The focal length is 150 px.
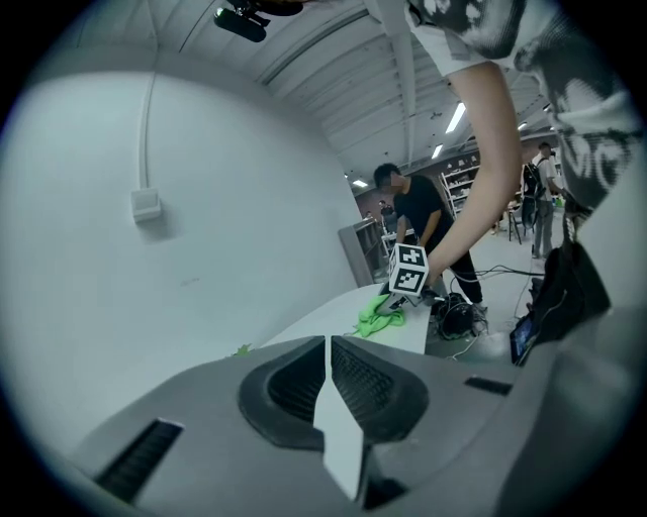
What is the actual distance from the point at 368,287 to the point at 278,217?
1.834ft

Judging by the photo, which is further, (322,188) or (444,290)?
(322,188)

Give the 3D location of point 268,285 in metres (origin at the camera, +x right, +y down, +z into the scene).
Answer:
(-0.238, 0.112, 0.615)

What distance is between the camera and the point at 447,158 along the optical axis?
12.603 ft

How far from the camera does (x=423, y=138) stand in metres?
2.962

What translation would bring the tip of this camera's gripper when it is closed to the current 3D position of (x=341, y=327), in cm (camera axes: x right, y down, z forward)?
(4.3, 16.6, 34.7)

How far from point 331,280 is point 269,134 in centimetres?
107.4

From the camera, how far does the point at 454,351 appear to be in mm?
818

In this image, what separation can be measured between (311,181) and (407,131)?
121.45 inches

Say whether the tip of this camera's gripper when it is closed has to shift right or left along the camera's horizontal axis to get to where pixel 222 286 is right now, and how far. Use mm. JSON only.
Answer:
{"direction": "left", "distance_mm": 357}

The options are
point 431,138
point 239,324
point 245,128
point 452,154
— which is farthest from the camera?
point 452,154

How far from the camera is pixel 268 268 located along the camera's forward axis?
63.4 cm

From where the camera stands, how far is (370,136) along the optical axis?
249.1 cm

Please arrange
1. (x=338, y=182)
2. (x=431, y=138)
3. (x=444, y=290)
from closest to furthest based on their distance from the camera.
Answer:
(x=444, y=290) < (x=338, y=182) < (x=431, y=138)

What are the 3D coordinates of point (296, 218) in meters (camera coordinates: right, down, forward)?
(-0.166, -0.235, 0.869)

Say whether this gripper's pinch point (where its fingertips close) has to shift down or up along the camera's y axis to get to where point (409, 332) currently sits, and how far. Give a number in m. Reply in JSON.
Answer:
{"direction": "down", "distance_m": 0.126}

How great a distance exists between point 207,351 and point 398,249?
0.604 meters

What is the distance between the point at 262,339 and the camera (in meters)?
0.520

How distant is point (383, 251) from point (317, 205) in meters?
1.087

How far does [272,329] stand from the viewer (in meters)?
0.568

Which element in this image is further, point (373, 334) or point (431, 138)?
point (431, 138)

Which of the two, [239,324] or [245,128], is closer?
[239,324]

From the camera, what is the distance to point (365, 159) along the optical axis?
139.22 inches

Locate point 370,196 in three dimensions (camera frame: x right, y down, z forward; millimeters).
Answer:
(1399, -1925, 4414)

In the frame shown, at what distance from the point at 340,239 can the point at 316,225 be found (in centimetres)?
29.5

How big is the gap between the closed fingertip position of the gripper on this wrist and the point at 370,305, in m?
0.325

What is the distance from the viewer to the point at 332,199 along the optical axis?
1.334 meters
